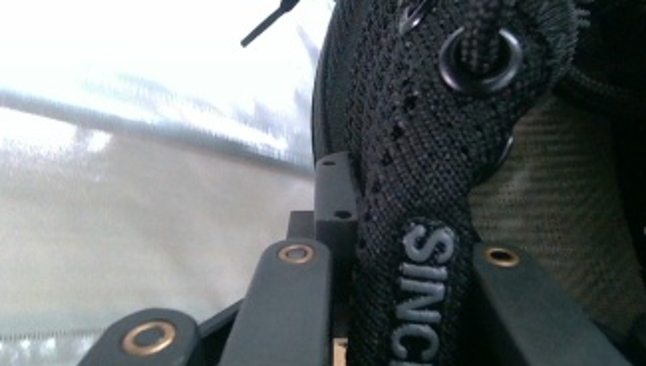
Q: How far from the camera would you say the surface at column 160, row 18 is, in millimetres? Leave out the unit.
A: 513
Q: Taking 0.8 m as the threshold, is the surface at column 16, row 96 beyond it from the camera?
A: no
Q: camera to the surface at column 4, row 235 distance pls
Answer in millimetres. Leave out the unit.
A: 284
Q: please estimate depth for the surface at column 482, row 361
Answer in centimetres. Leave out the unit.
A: 6.7
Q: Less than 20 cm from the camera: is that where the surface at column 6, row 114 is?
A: no
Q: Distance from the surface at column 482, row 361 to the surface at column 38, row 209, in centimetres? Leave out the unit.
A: 33.0
